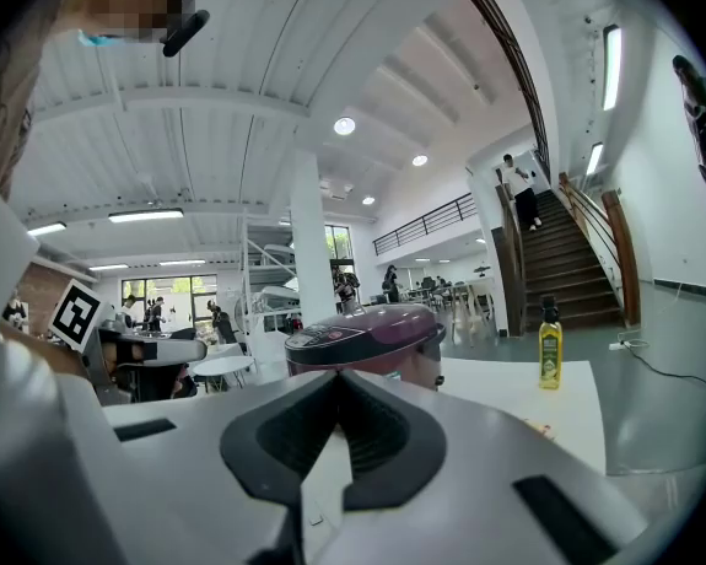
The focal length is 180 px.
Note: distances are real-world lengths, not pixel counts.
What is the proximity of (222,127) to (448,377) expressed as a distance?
2618 millimetres

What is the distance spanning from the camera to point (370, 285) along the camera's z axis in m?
8.519

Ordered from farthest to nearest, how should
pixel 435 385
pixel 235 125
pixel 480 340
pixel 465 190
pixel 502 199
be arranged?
pixel 465 190, pixel 502 199, pixel 480 340, pixel 235 125, pixel 435 385

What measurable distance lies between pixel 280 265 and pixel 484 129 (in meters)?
7.599

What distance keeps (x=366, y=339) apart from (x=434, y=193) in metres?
7.750

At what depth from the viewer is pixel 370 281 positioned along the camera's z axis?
28.000 feet

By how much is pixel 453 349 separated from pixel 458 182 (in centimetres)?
624.3

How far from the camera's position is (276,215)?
297.1 cm

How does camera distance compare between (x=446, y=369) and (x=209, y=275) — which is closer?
(x=446, y=369)

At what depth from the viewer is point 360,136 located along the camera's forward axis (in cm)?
522.0

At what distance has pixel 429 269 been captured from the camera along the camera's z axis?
8423 millimetres

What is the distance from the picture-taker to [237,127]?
138.0 centimetres

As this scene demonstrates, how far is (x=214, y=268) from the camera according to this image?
4.684 meters

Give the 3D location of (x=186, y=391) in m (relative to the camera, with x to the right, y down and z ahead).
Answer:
(-1.301, 0.871, 1.021)

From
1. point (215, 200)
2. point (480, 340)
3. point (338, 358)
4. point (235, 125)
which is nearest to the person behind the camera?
point (338, 358)

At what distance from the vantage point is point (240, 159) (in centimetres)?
182.6

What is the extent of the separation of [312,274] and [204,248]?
13.455 ft

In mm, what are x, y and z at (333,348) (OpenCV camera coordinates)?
(-30, 102, 278)

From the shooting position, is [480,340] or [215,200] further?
[215,200]

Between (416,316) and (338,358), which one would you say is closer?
(338,358)

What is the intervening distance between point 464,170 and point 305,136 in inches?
251.80

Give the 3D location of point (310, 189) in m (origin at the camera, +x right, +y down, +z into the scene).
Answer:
(-0.418, -0.918, 1.687)

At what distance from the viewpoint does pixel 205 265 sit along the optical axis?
4.552m
